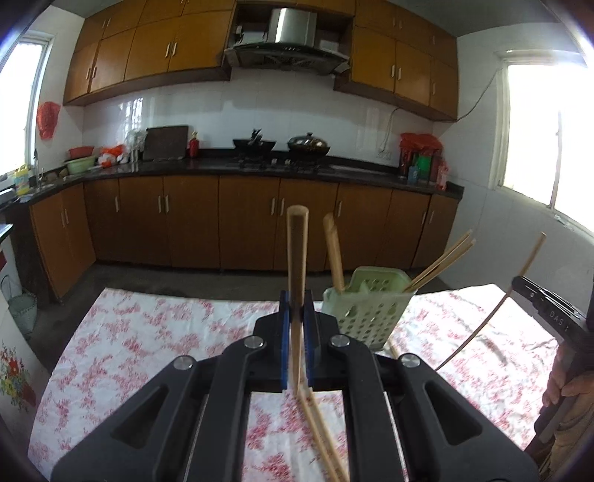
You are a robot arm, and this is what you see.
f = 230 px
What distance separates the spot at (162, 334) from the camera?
0.333 m

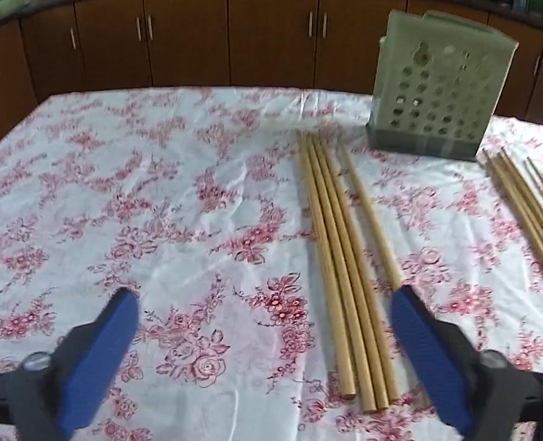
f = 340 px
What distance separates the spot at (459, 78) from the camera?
0.268 m

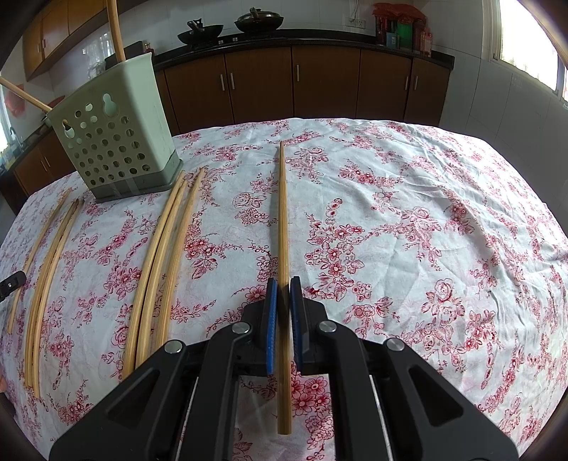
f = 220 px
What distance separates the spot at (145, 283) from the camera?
0.131 m

